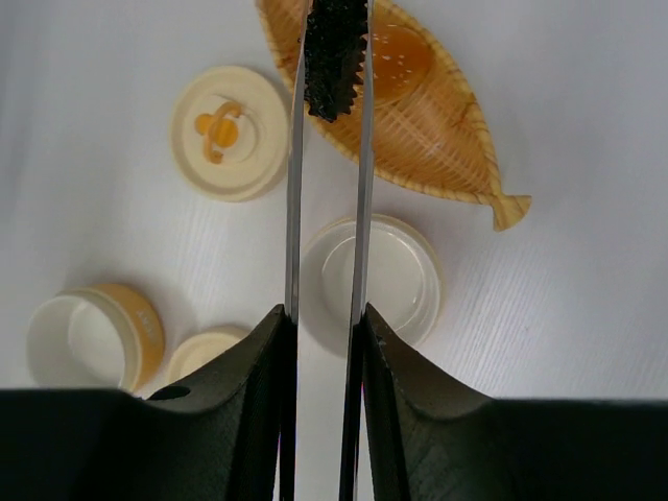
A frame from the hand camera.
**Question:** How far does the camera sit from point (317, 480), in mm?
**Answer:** 383mm.

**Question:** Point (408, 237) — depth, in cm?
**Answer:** 29.3cm.

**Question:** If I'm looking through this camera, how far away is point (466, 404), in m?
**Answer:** 0.064m.

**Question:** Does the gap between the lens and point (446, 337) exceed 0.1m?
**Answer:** Yes.

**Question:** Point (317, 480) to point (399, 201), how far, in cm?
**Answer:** 27.0cm.

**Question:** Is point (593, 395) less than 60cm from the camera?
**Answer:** Yes.

